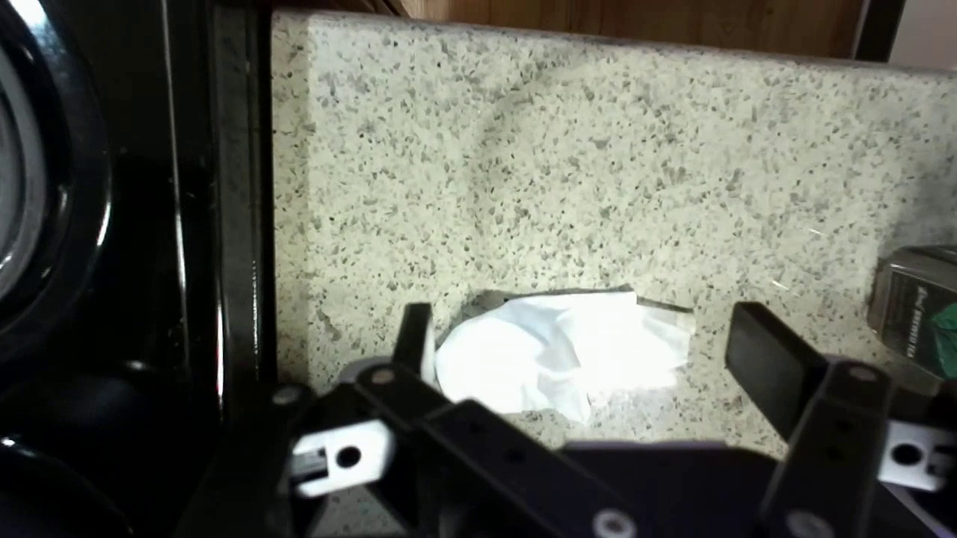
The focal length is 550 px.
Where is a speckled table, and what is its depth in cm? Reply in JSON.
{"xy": [598, 172], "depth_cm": 31.0}
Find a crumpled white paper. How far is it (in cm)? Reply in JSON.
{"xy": [508, 359], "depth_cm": 34.2}
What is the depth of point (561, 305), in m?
0.331
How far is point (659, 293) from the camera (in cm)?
33.0
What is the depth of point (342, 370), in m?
0.335
